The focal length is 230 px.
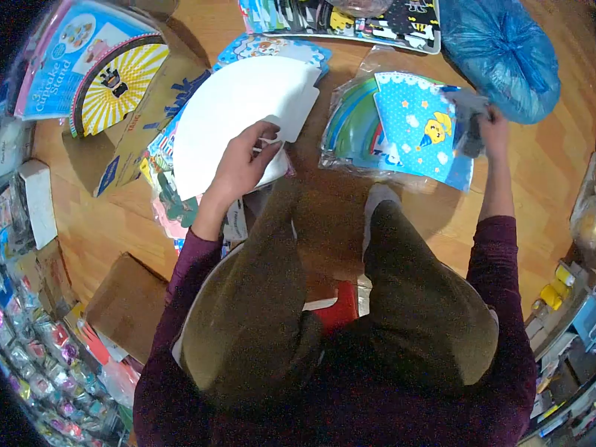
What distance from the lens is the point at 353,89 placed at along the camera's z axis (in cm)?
40.3

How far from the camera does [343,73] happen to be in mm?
402

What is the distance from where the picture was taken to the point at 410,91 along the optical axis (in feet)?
1.232

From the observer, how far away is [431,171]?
0.450m

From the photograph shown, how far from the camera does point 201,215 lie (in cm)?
29.9

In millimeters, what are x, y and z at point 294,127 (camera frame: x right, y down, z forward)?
(-9, -176, 394)

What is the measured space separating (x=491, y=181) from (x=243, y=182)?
1.321 ft

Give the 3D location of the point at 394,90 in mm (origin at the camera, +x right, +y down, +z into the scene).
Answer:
(189, -275, 381)

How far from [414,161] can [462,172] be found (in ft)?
0.442

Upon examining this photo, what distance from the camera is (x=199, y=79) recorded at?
413mm

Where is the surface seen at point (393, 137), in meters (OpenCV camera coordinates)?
(0.196, -0.183, 0.428)

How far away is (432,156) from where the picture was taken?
0.434 m

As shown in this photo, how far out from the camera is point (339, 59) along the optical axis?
1.275 ft

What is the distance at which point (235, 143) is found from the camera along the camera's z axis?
29.0cm
